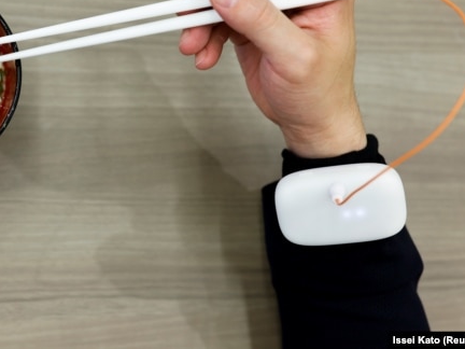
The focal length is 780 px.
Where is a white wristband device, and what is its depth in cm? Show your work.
Position in the image: (344, 219)
Edges: (277, 209), (405, 200)
Span in pixels = √((405 - 277)² + (209 - 200)²) = 128 px
Real span ≈ 7.5 cm
Distance from the camera = focal length × real span / span in pixels = 780 × 7.5 / 128 = 45.7 cm
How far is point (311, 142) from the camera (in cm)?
48.4
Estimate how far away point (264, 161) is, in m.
0.534
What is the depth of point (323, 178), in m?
0.452
